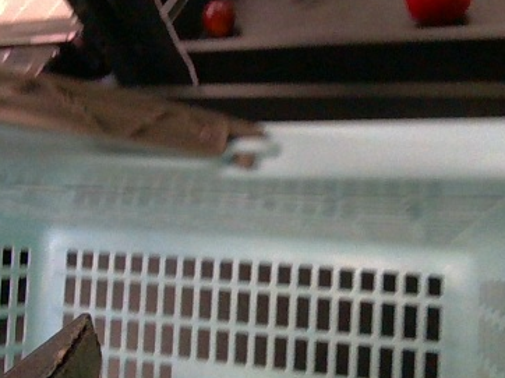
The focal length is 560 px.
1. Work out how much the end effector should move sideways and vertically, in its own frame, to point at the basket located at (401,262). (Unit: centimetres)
right by 7.9; down by 14.7
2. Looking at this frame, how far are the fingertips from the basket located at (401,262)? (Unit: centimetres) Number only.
27.6
